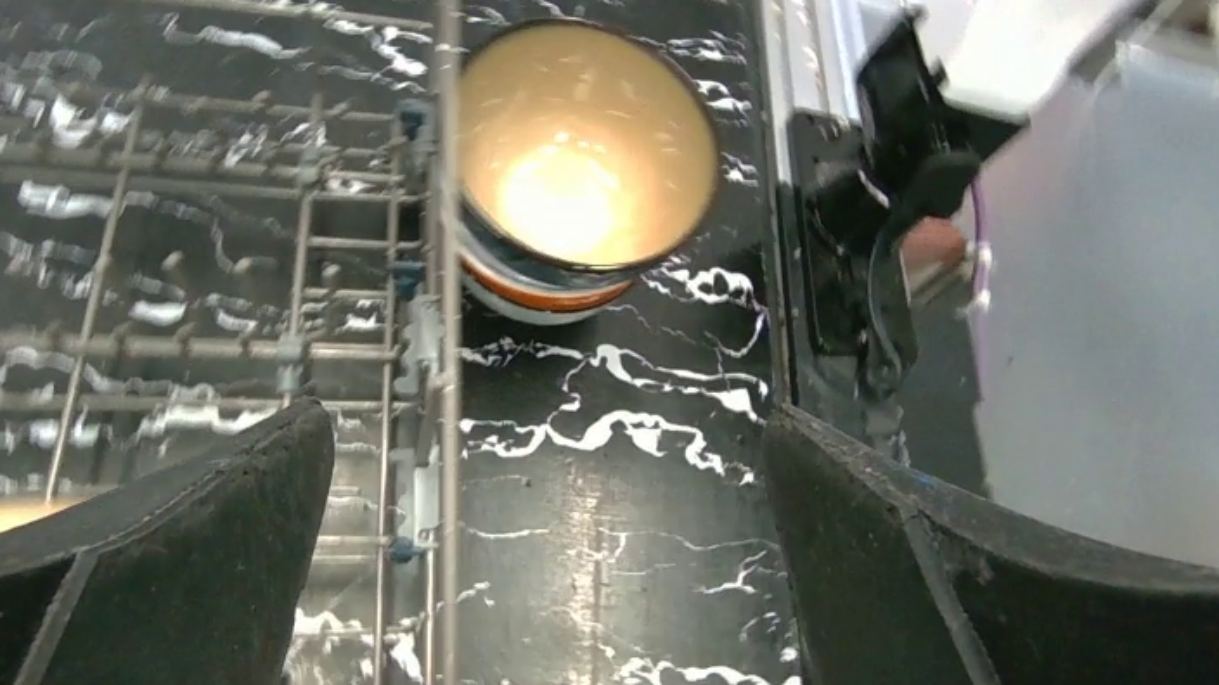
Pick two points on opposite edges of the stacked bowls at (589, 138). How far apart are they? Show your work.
Actual size ≈ 13.2 cm
Opposite edges: (587, 22), (592, 313)
Apparent size = √((592 - 587)² + (313 - 22)²) = 291 px
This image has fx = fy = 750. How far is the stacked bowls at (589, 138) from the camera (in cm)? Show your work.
Depth = focal length × actual size / apparent size = 750 × 13.2 / 291 = 34.0 cm
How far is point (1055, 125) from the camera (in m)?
0.62
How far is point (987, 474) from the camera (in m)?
0.44
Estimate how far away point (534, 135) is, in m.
0.34
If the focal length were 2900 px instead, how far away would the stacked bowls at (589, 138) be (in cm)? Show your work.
Depth = focal length × actual size / apparent size = 2900 × 13.2 / 291 = 131.5 cm
